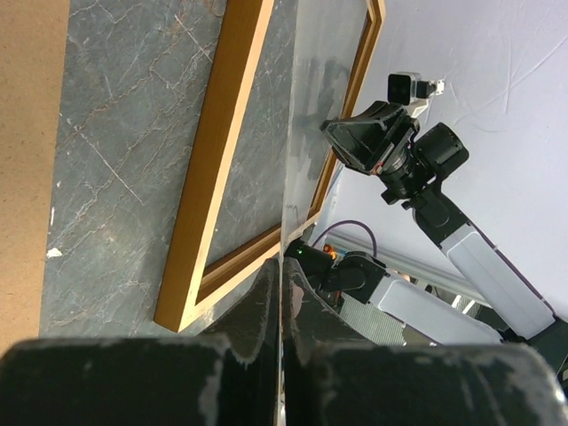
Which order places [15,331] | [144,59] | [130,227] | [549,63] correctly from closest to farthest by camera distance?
[15,331]
[144,59]
[130,227]
[549,63]

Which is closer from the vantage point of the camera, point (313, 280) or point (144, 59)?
point (144, 59)

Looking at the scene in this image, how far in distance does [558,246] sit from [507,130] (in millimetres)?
266

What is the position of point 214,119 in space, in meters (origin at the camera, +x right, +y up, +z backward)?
(-0.040, 0.054, -0.222)

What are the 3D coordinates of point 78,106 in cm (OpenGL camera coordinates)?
(-7.7, 4.0, -14.2)

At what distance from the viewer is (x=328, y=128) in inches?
18.71

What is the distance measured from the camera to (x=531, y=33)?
0.556 metres

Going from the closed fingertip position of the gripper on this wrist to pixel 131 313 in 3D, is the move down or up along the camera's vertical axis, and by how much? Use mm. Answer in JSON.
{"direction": "down", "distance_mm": 42}

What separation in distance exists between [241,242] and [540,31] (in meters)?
0.536

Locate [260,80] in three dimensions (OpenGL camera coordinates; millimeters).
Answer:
(-17, 98, -283)

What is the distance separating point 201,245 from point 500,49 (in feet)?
1.915

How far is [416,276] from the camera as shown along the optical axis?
90.2cm

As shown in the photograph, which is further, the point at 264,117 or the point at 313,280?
the point at 313,280

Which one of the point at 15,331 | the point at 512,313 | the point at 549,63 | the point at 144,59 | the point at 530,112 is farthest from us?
the point at 530,112

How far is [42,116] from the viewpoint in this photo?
0.124 metres

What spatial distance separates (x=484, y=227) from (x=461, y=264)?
0.263 m

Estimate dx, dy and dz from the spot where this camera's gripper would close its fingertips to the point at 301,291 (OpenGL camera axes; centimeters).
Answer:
(0.6, -0.2, 4.7)

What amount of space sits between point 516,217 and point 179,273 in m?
0.707

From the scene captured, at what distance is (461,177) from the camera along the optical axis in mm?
724

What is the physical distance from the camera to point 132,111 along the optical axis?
0.559ft

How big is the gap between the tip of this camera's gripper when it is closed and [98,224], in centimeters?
8.9

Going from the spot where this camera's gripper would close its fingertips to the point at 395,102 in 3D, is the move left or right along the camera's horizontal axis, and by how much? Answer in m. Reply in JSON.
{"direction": "right", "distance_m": 0.159}

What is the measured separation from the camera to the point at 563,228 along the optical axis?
711 mm

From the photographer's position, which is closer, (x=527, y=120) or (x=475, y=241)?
(x=475, y=241)

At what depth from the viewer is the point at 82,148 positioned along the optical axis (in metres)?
0.151

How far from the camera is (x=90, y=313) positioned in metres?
0.194
